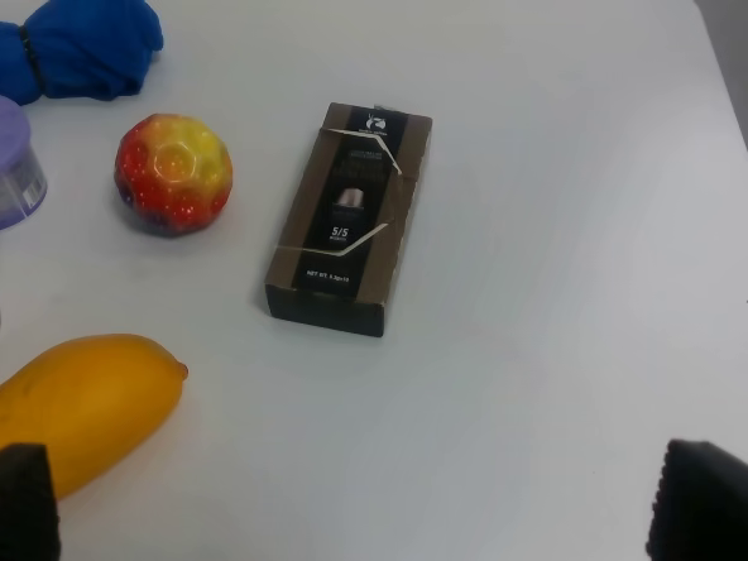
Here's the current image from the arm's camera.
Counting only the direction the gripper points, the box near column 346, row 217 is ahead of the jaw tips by 34 centimetres.
